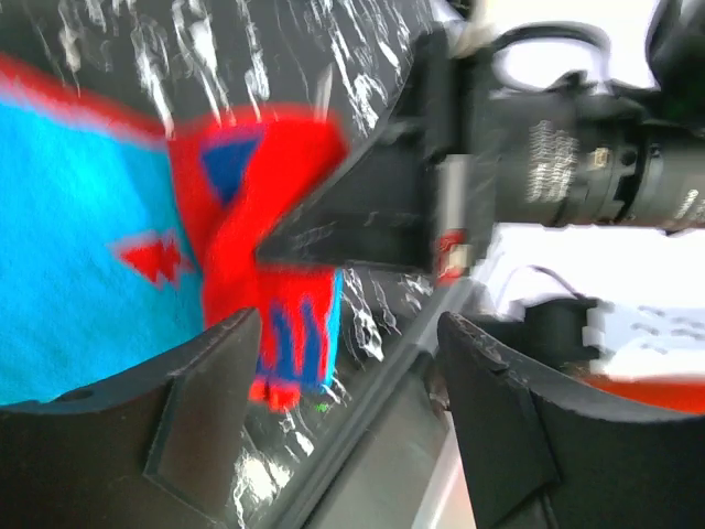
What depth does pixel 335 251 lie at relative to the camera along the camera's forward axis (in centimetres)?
20.5

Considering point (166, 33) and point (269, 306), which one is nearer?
point (269, 306)

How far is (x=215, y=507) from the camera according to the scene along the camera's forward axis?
10.7 centimetres

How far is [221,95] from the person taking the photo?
262 mm

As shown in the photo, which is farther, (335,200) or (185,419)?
(335,200)

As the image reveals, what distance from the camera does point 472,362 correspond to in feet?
0.363

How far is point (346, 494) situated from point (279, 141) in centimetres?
24.7

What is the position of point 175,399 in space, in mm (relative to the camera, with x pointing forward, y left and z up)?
(81, 34, -25)

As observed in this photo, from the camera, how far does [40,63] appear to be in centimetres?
18.7

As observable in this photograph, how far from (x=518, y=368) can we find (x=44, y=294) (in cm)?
18.5

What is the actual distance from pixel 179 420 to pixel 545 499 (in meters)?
0.068

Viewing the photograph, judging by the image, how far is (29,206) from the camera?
17.5cm

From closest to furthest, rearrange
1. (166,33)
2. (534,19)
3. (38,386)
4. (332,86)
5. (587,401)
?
1. (587,401)
2. (38,386)
3. (166,33)
4. (332,86)
5. (534,19)

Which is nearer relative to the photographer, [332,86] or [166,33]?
[166,33]

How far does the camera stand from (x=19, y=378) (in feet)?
0.548

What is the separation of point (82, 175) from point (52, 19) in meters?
0.072

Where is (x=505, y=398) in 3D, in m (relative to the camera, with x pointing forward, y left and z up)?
(0.088, -0.031, -0.027)

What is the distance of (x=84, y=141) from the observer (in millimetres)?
196

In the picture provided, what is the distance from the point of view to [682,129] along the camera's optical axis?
0.526 feet

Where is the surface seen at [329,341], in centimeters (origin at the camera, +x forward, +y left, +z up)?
(21.6, 1.2, -3.6)

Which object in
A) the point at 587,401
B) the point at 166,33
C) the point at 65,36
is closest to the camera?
the point at 587,401

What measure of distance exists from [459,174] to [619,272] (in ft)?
2.103

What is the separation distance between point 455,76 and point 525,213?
0.063 metres
